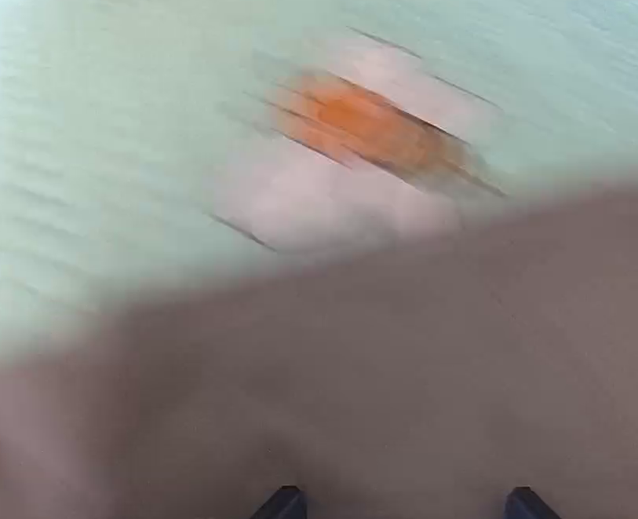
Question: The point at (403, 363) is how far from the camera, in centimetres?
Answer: 16.5 cm

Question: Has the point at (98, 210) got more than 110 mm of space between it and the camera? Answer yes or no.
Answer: yes

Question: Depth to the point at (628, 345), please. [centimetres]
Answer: 17.2 cm

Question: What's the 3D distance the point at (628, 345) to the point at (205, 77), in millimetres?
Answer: 211 mm

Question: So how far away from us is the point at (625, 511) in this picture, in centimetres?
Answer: 13.9 cm

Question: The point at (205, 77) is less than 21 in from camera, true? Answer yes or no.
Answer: yes

